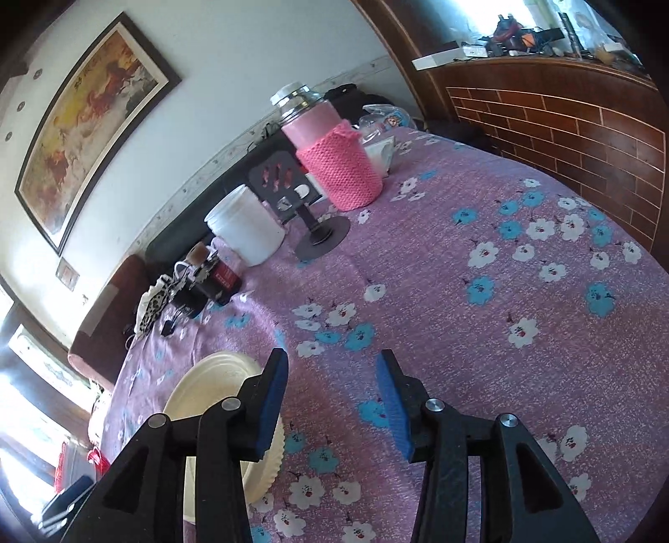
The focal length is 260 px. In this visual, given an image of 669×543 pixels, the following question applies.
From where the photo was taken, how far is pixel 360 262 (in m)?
0.253

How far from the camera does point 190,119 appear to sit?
1181 millimetres

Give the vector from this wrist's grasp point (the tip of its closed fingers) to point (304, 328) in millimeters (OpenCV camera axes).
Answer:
(-23, -2, 86)

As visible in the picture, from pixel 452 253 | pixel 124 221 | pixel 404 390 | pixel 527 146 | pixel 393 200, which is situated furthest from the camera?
pixel 124 221

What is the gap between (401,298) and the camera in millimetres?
200

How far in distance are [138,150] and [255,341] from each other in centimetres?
181.9

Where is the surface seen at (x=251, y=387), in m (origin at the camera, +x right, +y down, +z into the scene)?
(-0.030, 0.038, 0.089)

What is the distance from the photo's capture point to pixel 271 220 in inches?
14.90

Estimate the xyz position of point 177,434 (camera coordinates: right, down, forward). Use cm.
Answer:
(-5.0, 4.8, 6.3)

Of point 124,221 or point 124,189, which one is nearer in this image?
point 124,189

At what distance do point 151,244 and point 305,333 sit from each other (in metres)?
1.799

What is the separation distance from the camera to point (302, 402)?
0.602ft

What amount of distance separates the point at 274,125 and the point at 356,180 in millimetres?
1354

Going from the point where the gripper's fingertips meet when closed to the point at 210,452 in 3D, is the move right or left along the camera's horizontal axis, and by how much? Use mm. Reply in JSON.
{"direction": "left", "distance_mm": 33}

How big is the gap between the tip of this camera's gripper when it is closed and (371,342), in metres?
0.067

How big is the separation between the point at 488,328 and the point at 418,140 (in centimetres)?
35.3

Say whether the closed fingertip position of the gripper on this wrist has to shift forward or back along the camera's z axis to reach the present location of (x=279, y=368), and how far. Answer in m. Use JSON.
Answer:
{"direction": "back", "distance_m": 0.026}

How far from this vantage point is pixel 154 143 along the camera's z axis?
1.196 metres

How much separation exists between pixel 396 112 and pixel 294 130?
2.889 ft

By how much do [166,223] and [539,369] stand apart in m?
2.017

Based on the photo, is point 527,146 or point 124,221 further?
point 124,221

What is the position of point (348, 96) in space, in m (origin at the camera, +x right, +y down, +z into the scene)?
(0.097, -1.056, 1.121)

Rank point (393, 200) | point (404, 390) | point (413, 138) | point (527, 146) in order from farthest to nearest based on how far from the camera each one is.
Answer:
point (527, 146), point (413, 138), point (393, 200), point (404, 390)

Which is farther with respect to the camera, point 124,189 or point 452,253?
point 124,189

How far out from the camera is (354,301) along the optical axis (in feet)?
0.738

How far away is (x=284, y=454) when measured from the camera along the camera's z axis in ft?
0.518

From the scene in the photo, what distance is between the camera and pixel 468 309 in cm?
15.9
